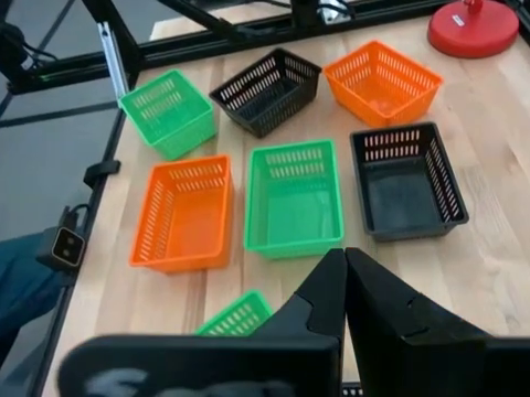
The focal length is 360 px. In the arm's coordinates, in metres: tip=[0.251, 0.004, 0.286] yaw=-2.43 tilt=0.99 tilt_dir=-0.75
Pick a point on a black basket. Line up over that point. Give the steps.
Black basket: at (413, 207)
Going straight down, the gripper lands at: (373, 394)
Error right in the picture ≈ 0.069 m
Error up in the picture ≈ 0.202 m
Picture right, in the arm's axes = (cos(yaw), sin(yaw)) = (cos(-2.43), sin(-2.43)) = (-0.757, -0.653)
Picture up, in the arm's axes = (-sin(yaw), cos(yaw)) = (0.653, -0.757)
Move = error right × picture right + error up × picture up = 0.069 × (-0.757, -0.653) + 0.202 × (0.653, -0.757) = (0.080, -0.198) m
Target = tip + move = (0.251, 0.004) + (0.080, -0.198) = (0.331, -0.194) m
Length of the move = √(0.080² + (-0.198)²) = 0.214 m
Lined up before the move (within 0.02 m)? 0.214 ≥ 0.02, so no
